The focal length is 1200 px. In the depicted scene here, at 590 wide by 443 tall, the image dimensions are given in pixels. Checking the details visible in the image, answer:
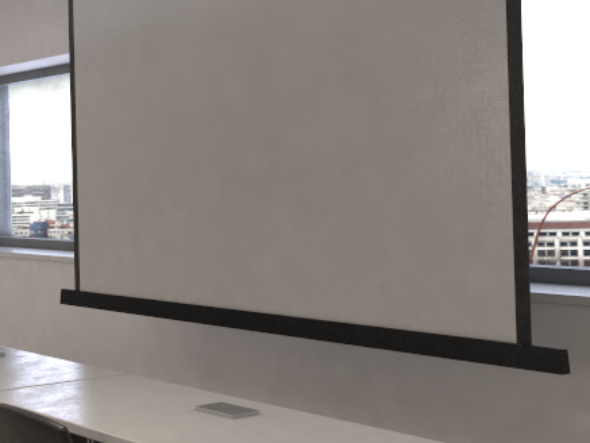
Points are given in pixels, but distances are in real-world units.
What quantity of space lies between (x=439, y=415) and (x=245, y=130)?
1615 mm

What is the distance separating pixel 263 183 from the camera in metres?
5.67

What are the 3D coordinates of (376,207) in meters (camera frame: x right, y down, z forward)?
(0.34, -0.06, 5.13)

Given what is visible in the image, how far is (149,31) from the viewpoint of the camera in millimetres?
6325

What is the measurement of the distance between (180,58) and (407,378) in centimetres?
196

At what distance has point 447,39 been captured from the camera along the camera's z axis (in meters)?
4.79

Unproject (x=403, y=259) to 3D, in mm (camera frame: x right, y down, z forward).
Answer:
(437, 155, 5026)

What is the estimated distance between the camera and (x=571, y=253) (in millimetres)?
5702

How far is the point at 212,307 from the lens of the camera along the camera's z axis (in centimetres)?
600

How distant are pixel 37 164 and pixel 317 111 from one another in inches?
181

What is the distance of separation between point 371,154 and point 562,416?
136cm

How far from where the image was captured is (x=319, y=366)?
6388 millimetres

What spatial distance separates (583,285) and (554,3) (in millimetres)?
1303

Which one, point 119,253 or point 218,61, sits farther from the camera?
point 119,253

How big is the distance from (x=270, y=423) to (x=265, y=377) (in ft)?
11.4

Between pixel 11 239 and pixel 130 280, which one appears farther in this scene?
pixel 11 239

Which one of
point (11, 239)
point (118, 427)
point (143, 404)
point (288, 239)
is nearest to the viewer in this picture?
point (118, 427)

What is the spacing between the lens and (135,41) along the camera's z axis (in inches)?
253

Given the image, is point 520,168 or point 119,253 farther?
point 119,253

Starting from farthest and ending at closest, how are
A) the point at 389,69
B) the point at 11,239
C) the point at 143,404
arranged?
1. the point at 11,239
2. the point at 389,69
3. the point at 143,404

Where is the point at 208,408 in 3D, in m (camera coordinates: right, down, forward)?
(-0.25, 0.53, 3.42)

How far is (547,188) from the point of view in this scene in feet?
19.0

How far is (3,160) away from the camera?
9845 millimetres
